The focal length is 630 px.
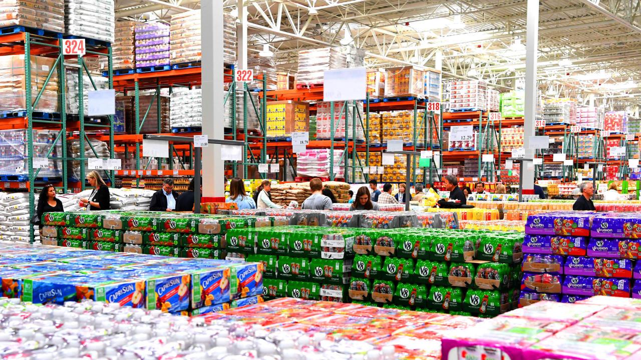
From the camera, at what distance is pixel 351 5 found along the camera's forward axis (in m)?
22.1

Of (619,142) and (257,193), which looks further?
(619,142)

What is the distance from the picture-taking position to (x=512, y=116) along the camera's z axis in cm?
2197

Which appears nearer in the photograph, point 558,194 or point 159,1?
point 159,1

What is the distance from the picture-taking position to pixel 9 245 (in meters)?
4.47

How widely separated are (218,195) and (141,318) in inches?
285

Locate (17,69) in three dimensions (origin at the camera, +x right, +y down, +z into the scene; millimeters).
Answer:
(-4720, -1722, 9797)

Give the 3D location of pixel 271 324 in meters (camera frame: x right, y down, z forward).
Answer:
(-0.19, 0.55, 2.41)

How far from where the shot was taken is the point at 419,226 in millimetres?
6727

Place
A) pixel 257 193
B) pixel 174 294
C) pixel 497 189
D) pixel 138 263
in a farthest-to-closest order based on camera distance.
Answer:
1. pixel 497 189
2. pixel 257 193
3. pixel 138 263
4. pixel 174 294

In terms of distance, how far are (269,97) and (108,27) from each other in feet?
22.2

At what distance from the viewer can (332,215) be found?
6895 mm

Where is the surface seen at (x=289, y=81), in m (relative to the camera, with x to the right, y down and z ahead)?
(-0.82, -2.63, 16.69)

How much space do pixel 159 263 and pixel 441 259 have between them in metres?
2.40

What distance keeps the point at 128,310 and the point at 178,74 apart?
1115 cm

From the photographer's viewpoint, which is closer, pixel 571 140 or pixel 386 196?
pixel 386 196

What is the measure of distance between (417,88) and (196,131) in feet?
18.2

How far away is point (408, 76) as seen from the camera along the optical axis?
49.7 feet

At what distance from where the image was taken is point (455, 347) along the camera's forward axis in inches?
68.0

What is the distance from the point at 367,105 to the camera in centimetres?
1537

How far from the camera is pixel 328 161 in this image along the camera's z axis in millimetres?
15117

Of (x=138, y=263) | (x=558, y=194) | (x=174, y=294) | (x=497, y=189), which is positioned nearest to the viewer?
(x=174, y=294)

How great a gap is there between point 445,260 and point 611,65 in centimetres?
3256
